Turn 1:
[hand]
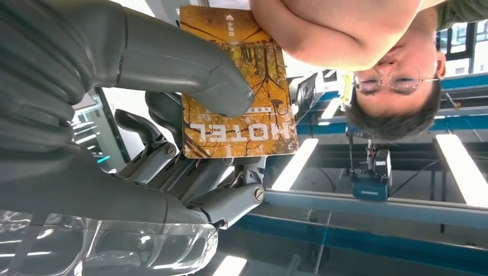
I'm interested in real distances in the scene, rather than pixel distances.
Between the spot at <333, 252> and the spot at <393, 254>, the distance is 0.43 meters.
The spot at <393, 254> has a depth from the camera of 1.80 meters.
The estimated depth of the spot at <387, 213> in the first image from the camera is 2.02 meters.
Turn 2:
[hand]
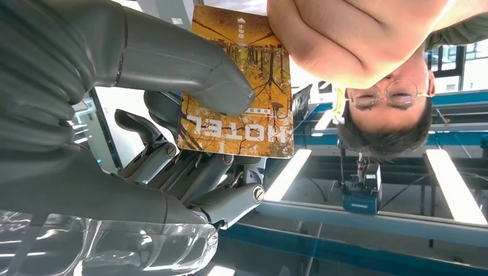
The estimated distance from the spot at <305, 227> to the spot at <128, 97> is 2.36 meters.
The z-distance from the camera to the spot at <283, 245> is 2.13 meters.
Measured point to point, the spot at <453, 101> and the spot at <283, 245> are 4.45 meters apart.
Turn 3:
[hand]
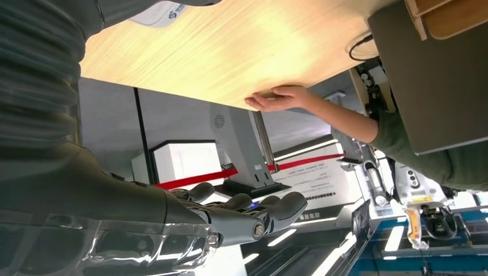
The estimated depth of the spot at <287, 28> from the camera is 0.38 meters.
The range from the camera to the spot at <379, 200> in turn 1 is 1.90 meters.
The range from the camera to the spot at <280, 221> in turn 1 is 2.13 meters.
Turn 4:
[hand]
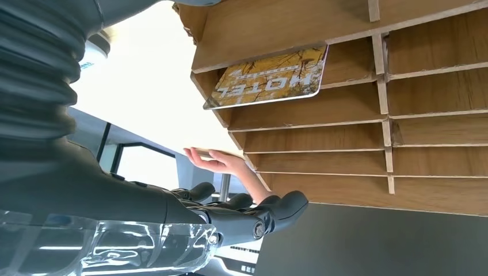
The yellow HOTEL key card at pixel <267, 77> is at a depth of 0.11 meters.
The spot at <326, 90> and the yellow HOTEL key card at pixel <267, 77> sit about 0.06 meters from each other.
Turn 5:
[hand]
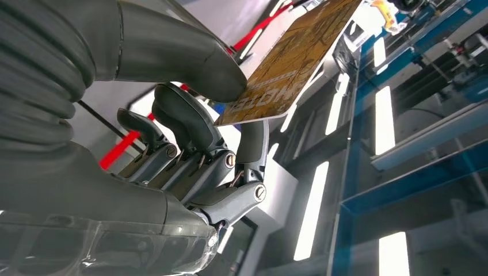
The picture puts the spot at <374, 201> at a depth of 2.10 meters.
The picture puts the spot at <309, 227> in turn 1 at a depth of 2.05 meters.
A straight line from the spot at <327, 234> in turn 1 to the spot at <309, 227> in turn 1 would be 0.16 meters long.
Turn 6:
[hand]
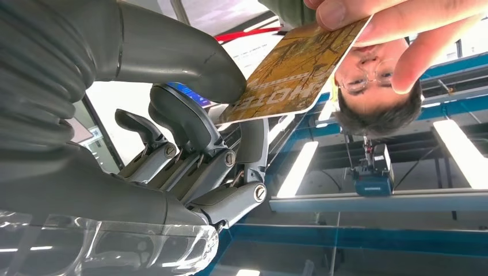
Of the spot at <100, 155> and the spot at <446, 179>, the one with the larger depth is the spot at <100, 155>.
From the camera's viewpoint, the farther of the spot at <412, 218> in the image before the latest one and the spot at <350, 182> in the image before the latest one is the spot at <350, 182> in the image before the latest one.
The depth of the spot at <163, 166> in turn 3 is 3.38 meters.
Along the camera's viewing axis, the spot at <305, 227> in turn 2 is 2.35 meters out.
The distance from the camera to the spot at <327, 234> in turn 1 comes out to 2.02 meters.
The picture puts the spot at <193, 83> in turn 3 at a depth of 0.48 meters.
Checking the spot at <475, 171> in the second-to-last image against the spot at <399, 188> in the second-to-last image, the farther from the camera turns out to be the spot at <399, 188> in the second-to-last image.
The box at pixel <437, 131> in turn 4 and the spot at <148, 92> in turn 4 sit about 0.34 meters from each other.
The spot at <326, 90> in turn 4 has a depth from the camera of 0.15 meters.
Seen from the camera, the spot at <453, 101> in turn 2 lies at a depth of 4.43 meters.
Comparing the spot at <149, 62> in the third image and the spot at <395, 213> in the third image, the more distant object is the spot at <395, 213> in the third image.
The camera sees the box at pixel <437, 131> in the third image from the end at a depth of 0.14 meters.
